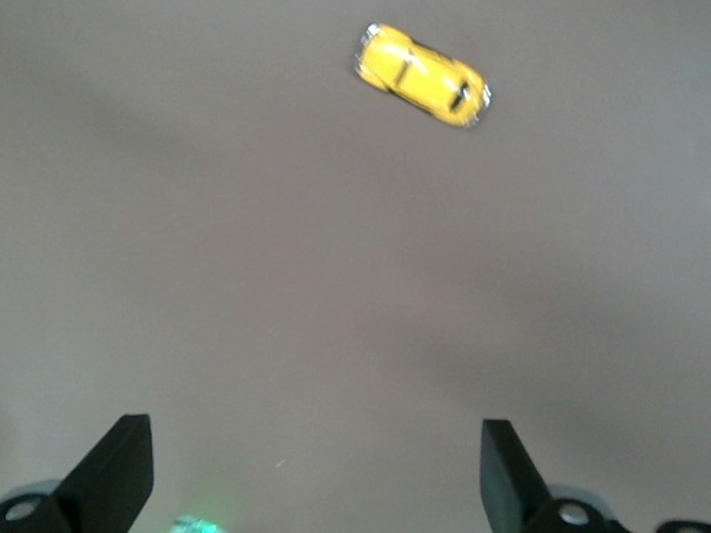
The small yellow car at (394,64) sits 343 millimetres from the gripper's fingertips.
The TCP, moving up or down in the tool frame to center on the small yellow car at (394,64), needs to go 155 millimetres up.
